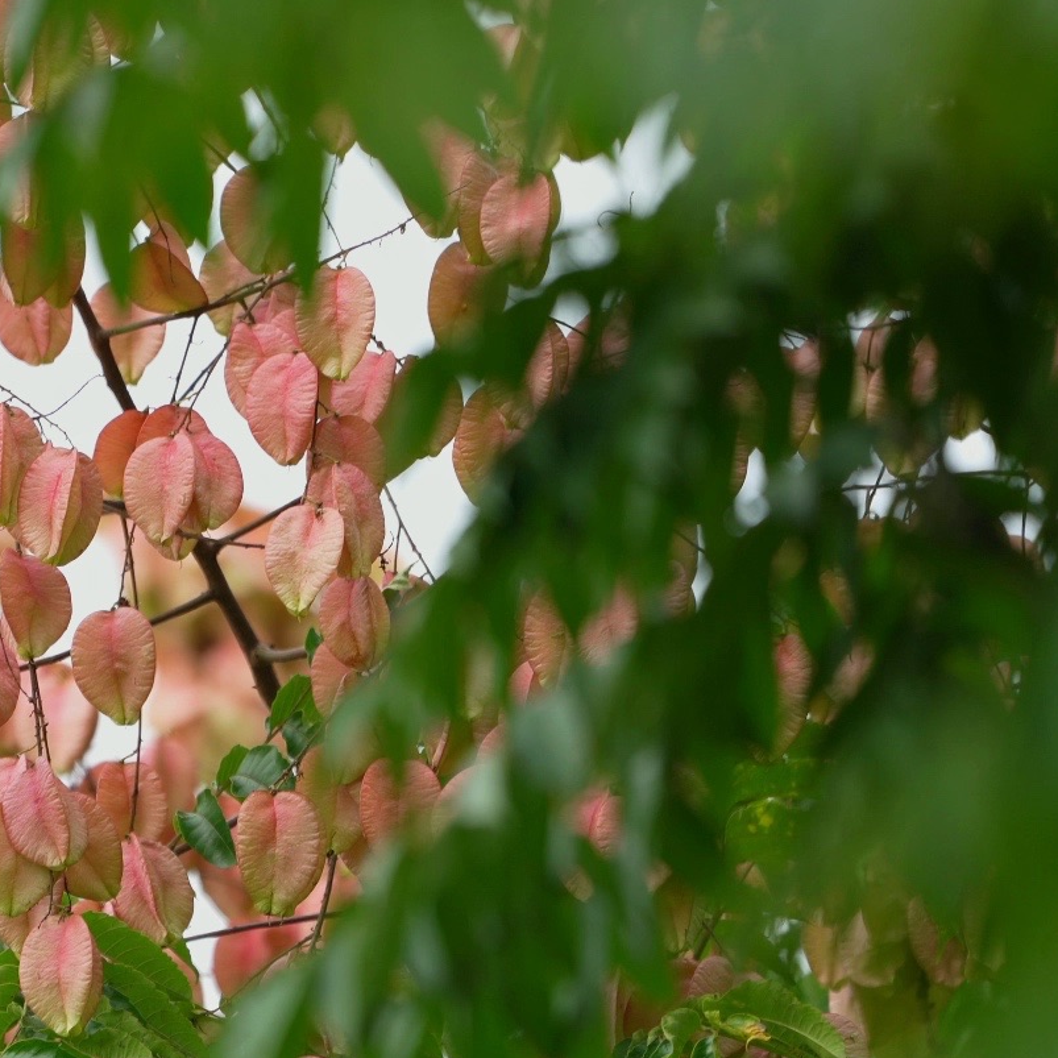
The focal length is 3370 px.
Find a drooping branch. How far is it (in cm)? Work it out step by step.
Position in the image: (203, 546)
Edge pixels: (75, 291), (272, 701)
Size in the image = sqrt((272 - 75)^2 + (701 - 291)^2) = 455 px
Real size ≈ 18.7 cm
Distance = focal length * real size / size in the image = 3370 * 18.7 / 455 = 138.5 cm
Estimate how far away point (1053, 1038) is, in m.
0.72
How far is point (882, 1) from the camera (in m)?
0.73
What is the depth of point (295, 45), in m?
0.76
